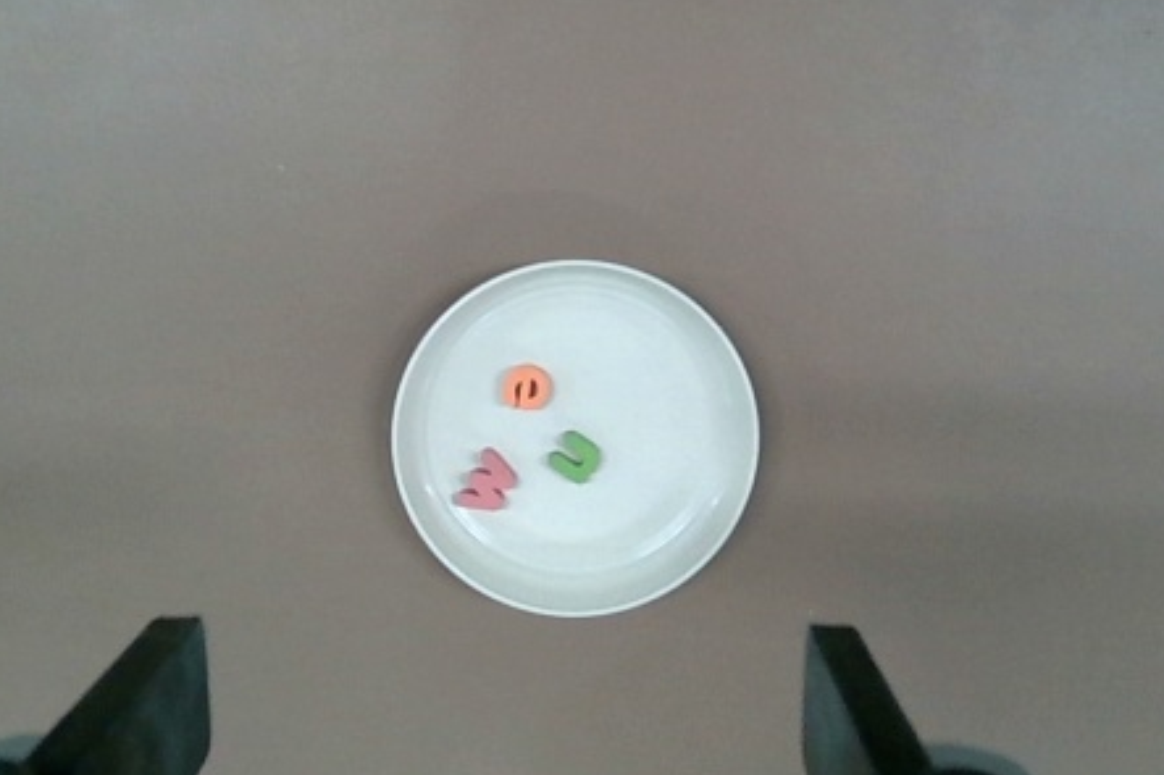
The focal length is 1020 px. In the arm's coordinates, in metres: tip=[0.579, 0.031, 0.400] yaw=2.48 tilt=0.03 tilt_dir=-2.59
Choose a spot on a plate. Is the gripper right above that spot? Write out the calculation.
Plate: pixel (642, 366)
Spot straight below the gripper: (548, 322)
Error right in the picture ≈ 0.051 m
Error up in the picture ≈ -0.025 m
Picture right, in the arm's axes = (cos(yaw), sin(yaw)) = (cos(2.48), sin(2.48)) = (-0.789, 0.614)
Picture up, in the arm's axes = (-sin(yaw), cos(yaw)) = (-0.614, -0.789)
Move = error right * picture right + error up * picture up = 0.051 * (-0.789, 0.614) + (-0.025) * (-0.614, -0.789) = (-0.025, 0.051) m
New position = tip + move = (0.579, 0.031) + (-0.025, 0.051) = (0.554, 0.082) m
Distance to move = sqrt((-0.025)^2 + 0.051^2) = 0.057 m
Lined up (within 0.02 m)? 0.057 >= 0.02, so no
